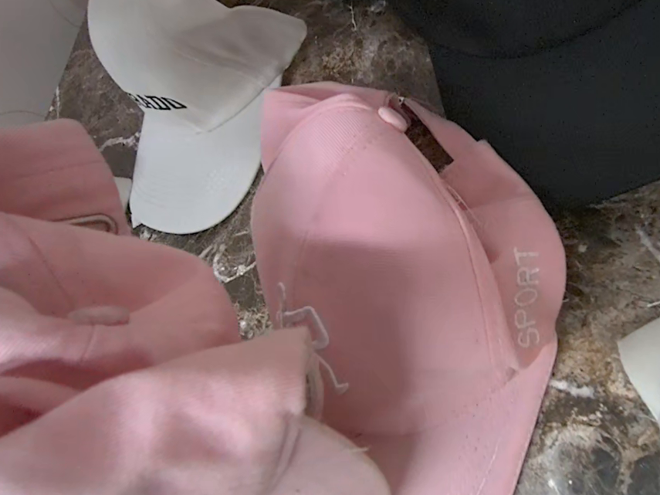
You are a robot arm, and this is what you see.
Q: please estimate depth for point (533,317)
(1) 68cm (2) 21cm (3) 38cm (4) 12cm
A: 2
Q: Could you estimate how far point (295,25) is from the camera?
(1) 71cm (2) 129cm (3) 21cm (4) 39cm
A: 4
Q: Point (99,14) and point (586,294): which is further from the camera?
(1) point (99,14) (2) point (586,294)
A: 1
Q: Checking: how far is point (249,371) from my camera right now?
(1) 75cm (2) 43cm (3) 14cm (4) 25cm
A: 3
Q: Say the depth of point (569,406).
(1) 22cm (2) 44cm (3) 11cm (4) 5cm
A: 1
